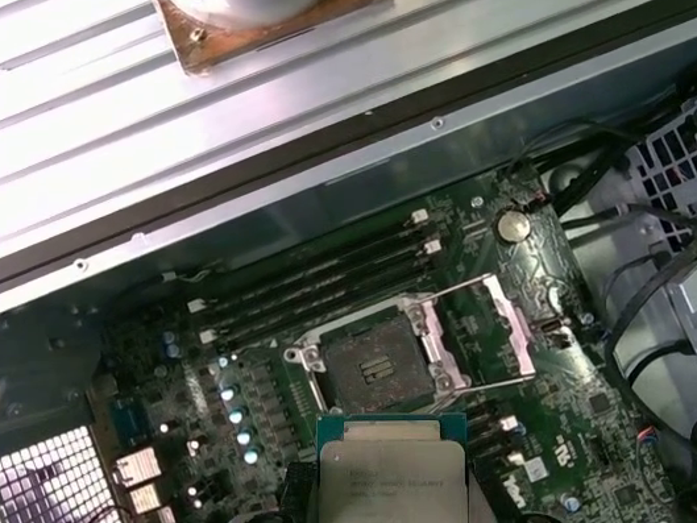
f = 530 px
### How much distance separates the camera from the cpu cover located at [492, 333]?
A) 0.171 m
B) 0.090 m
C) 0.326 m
C

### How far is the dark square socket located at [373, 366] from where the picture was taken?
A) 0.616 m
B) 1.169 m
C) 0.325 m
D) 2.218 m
C

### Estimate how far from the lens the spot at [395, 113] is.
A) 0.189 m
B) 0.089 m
A

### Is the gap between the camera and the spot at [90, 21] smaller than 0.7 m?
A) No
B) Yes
B

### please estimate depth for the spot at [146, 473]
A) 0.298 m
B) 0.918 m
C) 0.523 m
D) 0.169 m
A

